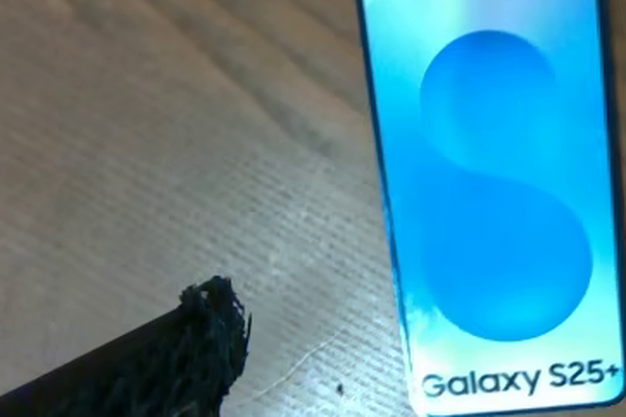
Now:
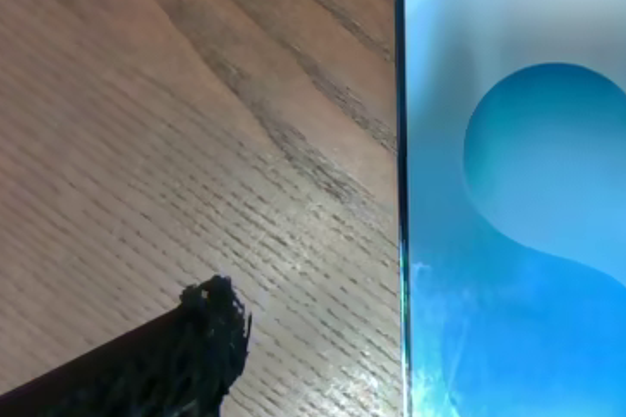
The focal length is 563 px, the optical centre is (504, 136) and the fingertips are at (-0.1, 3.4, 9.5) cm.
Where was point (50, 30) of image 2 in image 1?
[83, 49]
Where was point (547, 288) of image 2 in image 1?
[498, 202]
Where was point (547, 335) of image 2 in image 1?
[500, 238]
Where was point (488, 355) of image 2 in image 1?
[458, 261]
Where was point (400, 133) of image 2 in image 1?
[371, 100]
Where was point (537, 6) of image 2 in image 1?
out of view
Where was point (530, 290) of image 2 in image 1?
[485, 207]
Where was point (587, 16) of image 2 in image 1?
out of view
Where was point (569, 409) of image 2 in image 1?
[524, 293]
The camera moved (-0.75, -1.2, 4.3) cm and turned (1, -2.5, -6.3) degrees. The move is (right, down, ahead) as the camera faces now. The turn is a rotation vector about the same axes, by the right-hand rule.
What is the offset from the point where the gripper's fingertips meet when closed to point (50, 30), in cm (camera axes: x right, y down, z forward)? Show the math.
In image 1: (83, 49)
Lens distortion: small
With the camera's turn undone = (83, 49) rotated by (-1, 2.5, 6.3) degrees = (132, 19)
Parallax in x = 132 - 50 = 82 px
Pixels from centre = 132 - 504 = -372 px
Depth = (focal length × move right - pixels from centre × move ahead) / parallax = (563 × (-0.75) - (-372) × 4.3) / 82 = (-422.25 - (-1599.6)) / 82 = 1177.35 / 82 = 14.4 cm
Right of the camera ≈ -11.8 cm
Down from the camera ≈ -2.8 cm
From the fingertips = (right, down, depth) - fingertips = (-11.8, -2.8, 14.4) - (-0.1, 3.4, 9.5) = (-11.7, -6.2, 4.9) cm
Between the fingers? no
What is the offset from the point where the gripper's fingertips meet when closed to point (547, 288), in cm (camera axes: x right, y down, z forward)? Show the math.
In image 1: (498, 202)
Lens distortion: small
With the camera's turn undone = (498, 202) rotated by (-1, 2.5, 6.3) degrees = (515, 212)
Parallax in y = 212 - 288 = -76 px
Pixels from centre = 212 - 136 = 76 px
Depth = (focal length × move down - pixels from centre × move ahead) / parallax = (563 × (-1.2) - 76 × 4.3) / (-76) = (-675.6 - 326.8) / (-76) = -1002.4 / (-76) = 13.2 cm
Right of the camera = (x - centre x) × depth / focal length = (547 - 504) × 13.2 / 563 = 1.0 cm
Down from the camera = (y - centre y) × depth / focal length = (288 - 136) × 13.2 / 563 = 3.6 cm
From the fingertips = (right, down, depth) - fingertips = (1.0, 3.6, 13.2) - (-0.1, 3.4, 9.5) = (1.1, 0.2, 3.7) cm
Between the fingers? no
